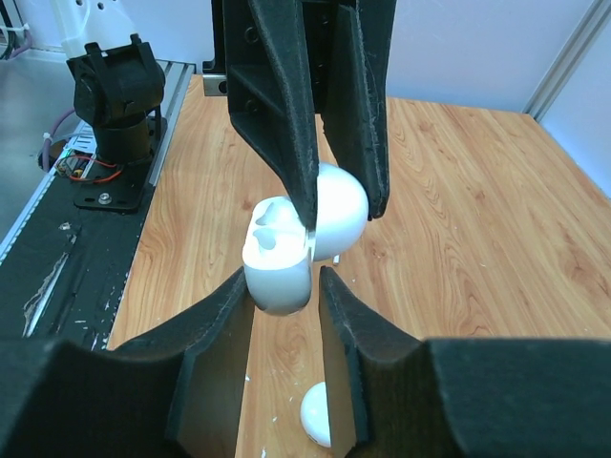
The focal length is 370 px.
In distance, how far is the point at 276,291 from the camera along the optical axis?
119 mm

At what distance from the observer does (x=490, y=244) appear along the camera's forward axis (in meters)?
0.489

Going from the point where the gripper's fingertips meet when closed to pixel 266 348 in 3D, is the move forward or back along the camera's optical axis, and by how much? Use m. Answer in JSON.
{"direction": "forward", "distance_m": 0.194}

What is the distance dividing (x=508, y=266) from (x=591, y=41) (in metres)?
0.537

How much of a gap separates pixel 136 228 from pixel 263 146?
0.315 m

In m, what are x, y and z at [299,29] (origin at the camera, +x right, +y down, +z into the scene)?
(-0.001, -0.064, 0.120)

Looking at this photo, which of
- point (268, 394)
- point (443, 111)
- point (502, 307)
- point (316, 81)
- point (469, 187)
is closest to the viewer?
point (316, 81)

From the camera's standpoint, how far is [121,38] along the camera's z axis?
0.374 meters

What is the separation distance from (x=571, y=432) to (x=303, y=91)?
11.0 centimetres

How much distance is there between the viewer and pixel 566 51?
722 millimetres

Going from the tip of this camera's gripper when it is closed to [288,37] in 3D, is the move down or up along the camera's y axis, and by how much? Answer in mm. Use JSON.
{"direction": "up", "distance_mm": 80}

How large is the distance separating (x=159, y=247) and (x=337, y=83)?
0.320 metres

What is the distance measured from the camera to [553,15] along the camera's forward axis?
0.680 metres

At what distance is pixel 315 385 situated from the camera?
32.6 centimetres

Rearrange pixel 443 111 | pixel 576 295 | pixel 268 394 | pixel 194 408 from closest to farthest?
pixel 194 408 < pixel 268 394 < pixel 576 295 < pixel 443 111

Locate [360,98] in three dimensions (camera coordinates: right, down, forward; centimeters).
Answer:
(1.9, -4.3, 12.5)

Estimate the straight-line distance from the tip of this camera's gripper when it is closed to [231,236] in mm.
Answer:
292

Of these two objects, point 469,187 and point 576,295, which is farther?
point 469,187

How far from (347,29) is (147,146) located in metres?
0.405

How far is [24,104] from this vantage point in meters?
0.540

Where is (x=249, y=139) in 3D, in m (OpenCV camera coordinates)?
(-0.023, -0.037, 0.158)

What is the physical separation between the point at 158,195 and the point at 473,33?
0.642 metres

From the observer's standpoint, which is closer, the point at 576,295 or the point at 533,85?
the point at 576,295

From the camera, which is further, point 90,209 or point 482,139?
point 482,139

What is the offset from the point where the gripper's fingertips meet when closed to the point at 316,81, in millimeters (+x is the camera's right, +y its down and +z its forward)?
(12, -82, 10)

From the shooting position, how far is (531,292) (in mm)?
442

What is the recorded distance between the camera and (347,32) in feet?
0.424
